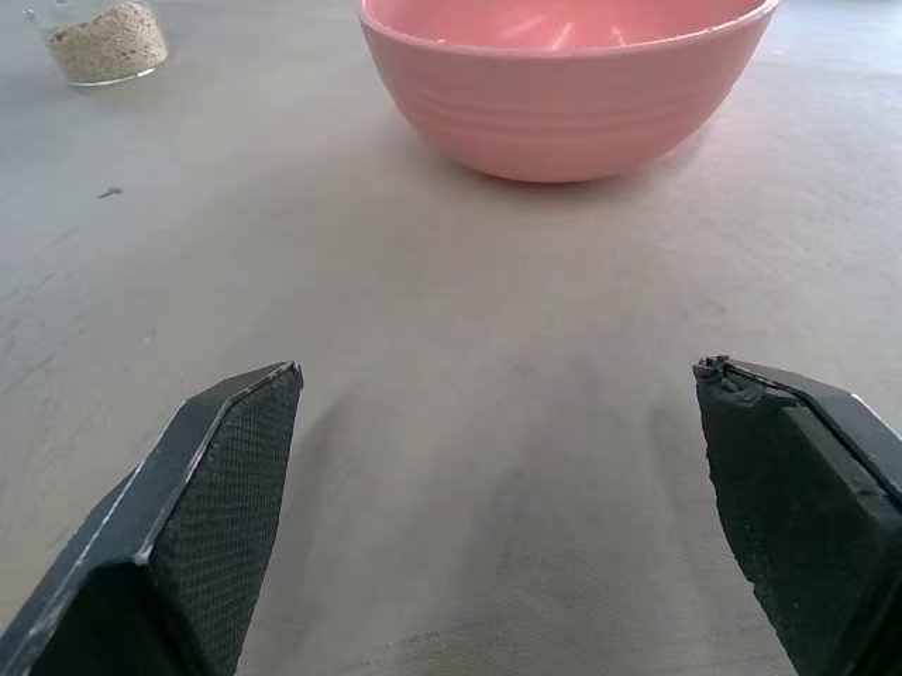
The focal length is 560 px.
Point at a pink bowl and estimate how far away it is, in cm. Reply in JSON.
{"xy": [533, 90], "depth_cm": 14.8}
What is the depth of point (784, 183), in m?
0.18
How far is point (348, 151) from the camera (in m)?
0.21
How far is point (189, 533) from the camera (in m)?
0.06
